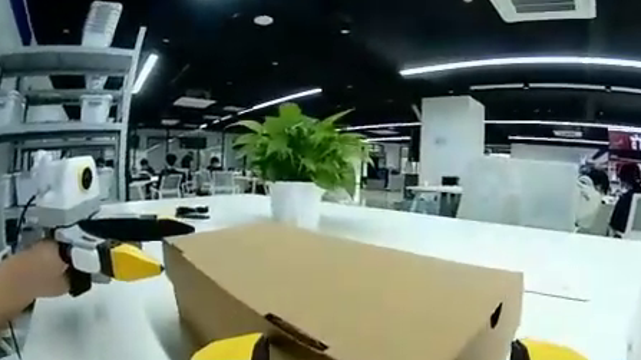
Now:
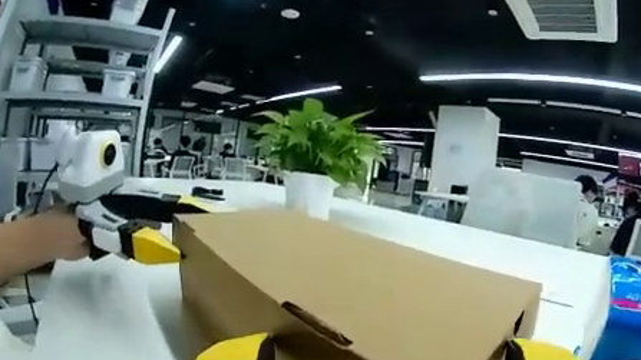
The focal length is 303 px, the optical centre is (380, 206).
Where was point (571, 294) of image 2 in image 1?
[586, 288]
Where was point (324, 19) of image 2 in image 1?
[298, 22]
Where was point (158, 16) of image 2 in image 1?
[130, 36]
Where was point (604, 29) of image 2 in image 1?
[582, 6]
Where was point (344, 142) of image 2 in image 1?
[327, 145]
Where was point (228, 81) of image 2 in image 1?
[208, 94]
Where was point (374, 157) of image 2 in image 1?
[361, 156]
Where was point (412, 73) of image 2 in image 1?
[391, 69]
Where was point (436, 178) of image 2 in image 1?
[426, 171]
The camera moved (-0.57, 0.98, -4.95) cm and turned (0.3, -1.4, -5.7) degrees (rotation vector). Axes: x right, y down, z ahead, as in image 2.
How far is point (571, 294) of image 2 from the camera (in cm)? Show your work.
In image 1: (586, 288)
Lens distortion: too large to triangulate
Depth ≈ 43.8 cm
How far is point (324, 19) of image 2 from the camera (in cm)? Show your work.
In image 1: (298, 22)
Lens distortion: too large to triangulate
Depth ≈ 291.6 cm
